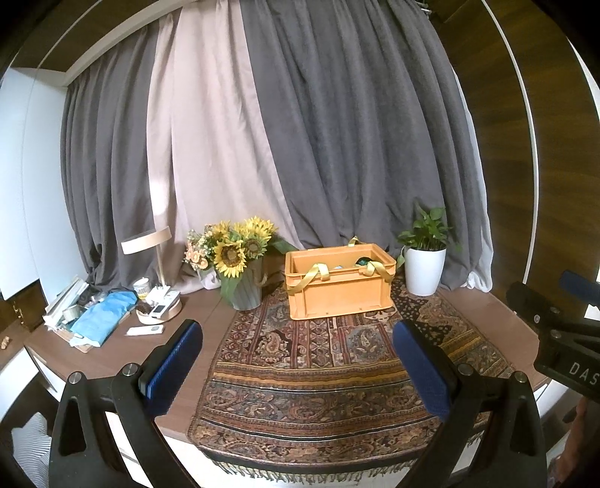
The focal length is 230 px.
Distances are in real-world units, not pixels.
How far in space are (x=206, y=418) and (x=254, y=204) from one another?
633 mm

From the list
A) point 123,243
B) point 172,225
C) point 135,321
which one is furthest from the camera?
point 172,225

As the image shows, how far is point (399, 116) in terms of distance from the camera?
58.9 cm

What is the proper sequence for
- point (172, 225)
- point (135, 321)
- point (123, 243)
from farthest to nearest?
1. point (172, 225)
2. point (135, 321)
3. point (123, 243)

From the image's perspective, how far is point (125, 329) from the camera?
0.60 metres

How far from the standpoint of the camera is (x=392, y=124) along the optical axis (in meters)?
0.63

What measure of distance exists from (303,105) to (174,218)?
61.9 cm

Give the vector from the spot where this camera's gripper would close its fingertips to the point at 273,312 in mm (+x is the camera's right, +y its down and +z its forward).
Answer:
(-70, 135, 544)

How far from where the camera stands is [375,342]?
496 mm

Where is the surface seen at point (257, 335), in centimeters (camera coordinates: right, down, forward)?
(-10.3, 21.0, 57.1)

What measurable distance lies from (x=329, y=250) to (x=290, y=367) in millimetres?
401

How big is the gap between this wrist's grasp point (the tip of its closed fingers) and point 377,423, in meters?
0.32

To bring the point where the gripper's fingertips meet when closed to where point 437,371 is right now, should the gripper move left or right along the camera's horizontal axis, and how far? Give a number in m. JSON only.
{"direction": "right", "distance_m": 0.051}

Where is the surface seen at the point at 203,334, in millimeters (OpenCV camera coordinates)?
(-264, 223, 586)

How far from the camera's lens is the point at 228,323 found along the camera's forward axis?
637 millimetres

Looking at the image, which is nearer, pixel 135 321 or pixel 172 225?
pixel 135 321

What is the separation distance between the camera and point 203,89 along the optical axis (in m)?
0.60

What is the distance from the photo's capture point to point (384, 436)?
0.27 m

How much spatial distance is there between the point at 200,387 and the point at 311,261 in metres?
0.50

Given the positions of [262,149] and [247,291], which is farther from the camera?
[262,149]

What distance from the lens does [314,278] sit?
0.57 meters

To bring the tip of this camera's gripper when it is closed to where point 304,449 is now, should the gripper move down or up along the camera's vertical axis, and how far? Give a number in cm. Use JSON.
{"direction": "down", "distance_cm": 26.9}

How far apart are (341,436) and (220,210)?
2.378ft

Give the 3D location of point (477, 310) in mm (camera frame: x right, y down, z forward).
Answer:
(534, 163, 516)

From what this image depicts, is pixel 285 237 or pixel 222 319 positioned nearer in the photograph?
pixel 222 319

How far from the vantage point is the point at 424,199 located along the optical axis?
64.5cm

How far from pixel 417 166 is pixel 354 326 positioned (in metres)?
0.52
